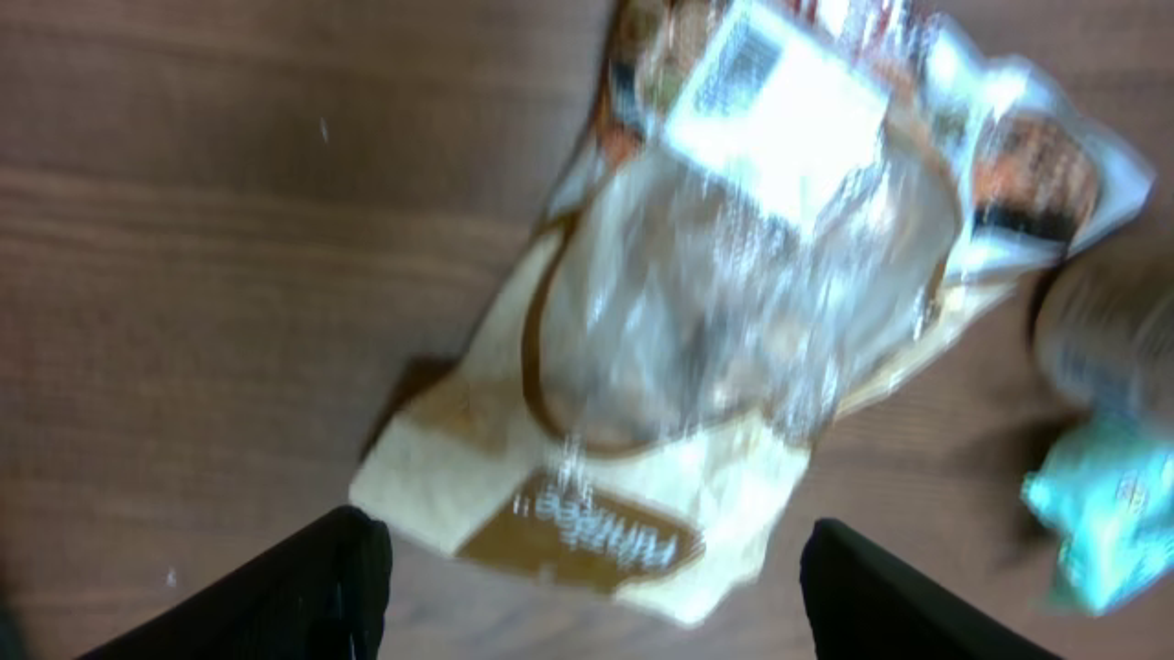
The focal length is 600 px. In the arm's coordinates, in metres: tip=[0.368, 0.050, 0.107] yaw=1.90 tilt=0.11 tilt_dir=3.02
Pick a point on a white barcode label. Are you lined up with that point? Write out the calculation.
White barcode label: at (776, 118)
Where the gripper would land: (571, 329)
Error right in the picture ≈ 0.053 m
Error up in the picture ≈ 0.064 m
Picture right, in the arm's axes = (cos(yaw), sin(yaw)) = (cos(1.90), sin(1.90)) = (-0.323, 0.946)
Picture up, in the arm's axes = (-sin(yaw), cos(yaw)) = (-0.946, -0.323)
Move = error right * picture right + error up * picture up = 0.053 * (-0.323, 0.946) + 0.064 * (-0.946, -0.323) = (-0.078, 0.029) m
Target = tip + move = (0.368, 0.050) + (-0.078, 0.029) = (0.290, 0.079) m
Distance to move = sqrt((-0.078)^2 + 0.029^2) = 0.083 m
Lined up (within 0.02 m)? 0.083 >= 0.02, so no
